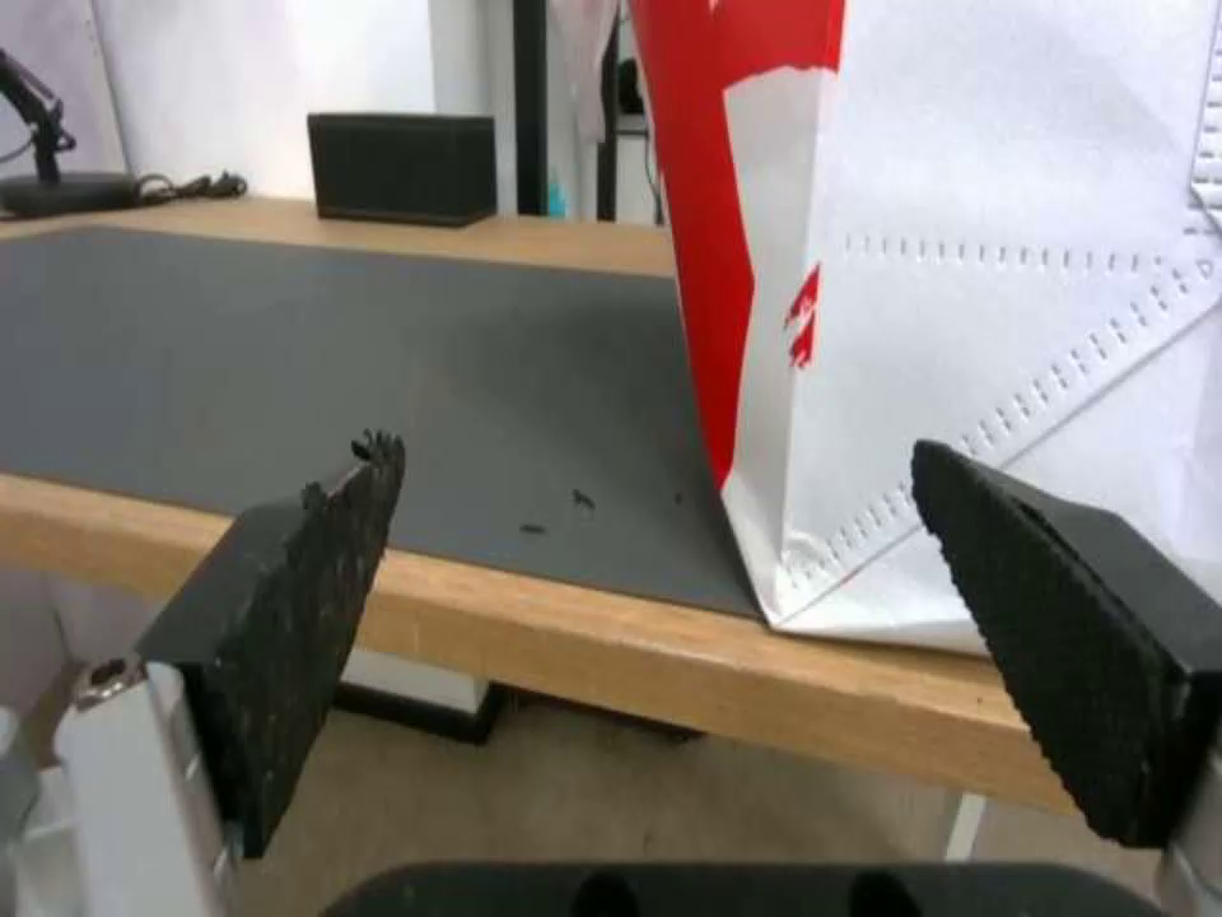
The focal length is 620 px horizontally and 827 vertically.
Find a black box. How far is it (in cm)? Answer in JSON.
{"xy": [383, 167], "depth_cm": 75.4}
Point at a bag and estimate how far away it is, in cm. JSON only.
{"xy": [943, 208], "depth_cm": 18.0}
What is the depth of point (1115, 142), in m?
0.163
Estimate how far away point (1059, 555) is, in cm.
8.8
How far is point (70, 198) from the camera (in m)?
0.768
